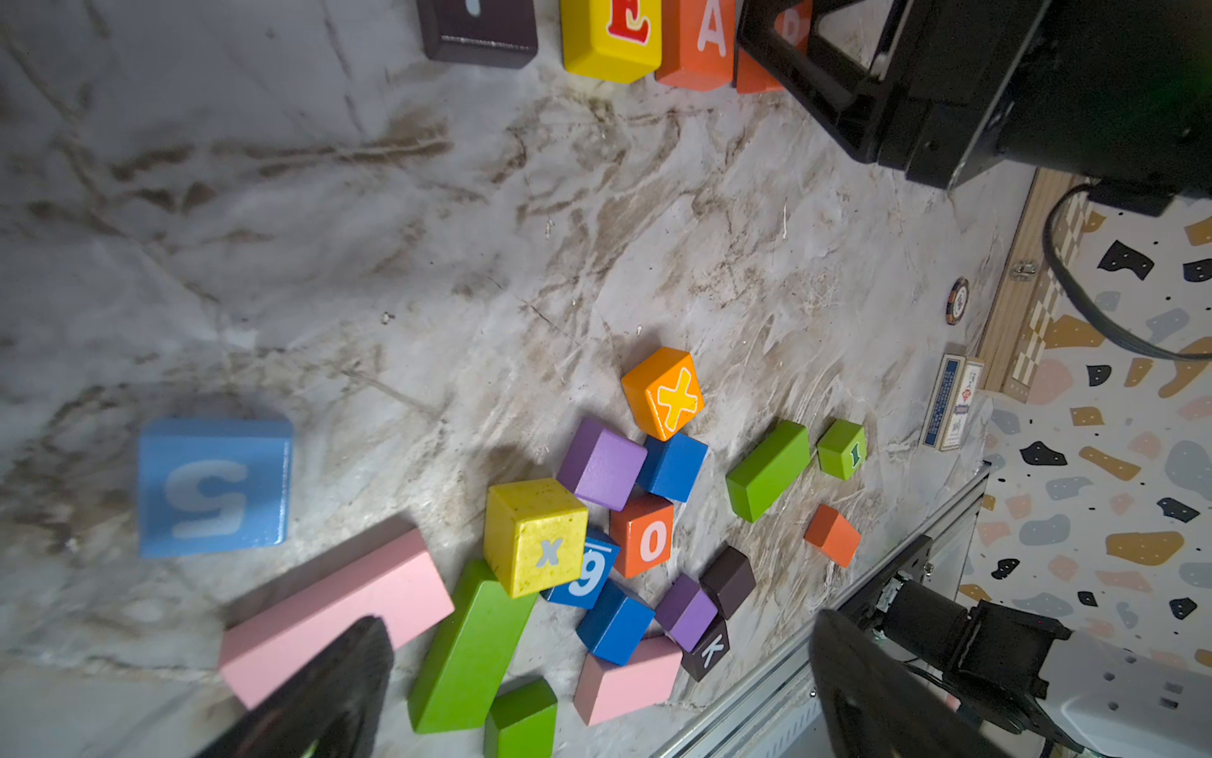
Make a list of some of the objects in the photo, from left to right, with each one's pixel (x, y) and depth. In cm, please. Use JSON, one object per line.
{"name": "blue cube", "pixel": [205, 486], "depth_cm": 10.8}
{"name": "pink rectangular block", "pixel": [399, 583], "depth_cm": 14.2}
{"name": "green rectangular block", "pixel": [466, 664], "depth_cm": 16.5}
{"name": "yellow letter cube", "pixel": [535, 532], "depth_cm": 15.0}
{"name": "blue cube", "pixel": [600, 553], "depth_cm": 19.1}
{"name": "purple cube", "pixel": [601, 467], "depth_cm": 18.0}
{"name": "pink rectangular block", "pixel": [606, 691], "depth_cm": 21.6}
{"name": "blue cube", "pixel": [615, 627], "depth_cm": 20.8}
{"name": "yellow letter cube", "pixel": [618, 41], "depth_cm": 13.7}
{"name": "orange letter cube", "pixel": [643, 529], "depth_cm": 20.4}
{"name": "orange letter cube", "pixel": [663, 393], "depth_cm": 18.5}
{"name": "blue cube", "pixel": [670, 469], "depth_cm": 20.4}
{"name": "purple cube", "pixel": [686, 611], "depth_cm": 23.9}
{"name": "green cube", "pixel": [755, 485], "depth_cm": 24.8}
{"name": "orange letter cube", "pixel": [793, 24], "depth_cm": 16.9}
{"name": "orange letter cube", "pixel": [829, 530], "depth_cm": 32.2}
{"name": "green cube", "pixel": [842, 450], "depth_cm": 29.6}
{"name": "small round object", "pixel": [957, 299], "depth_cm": 39.1}

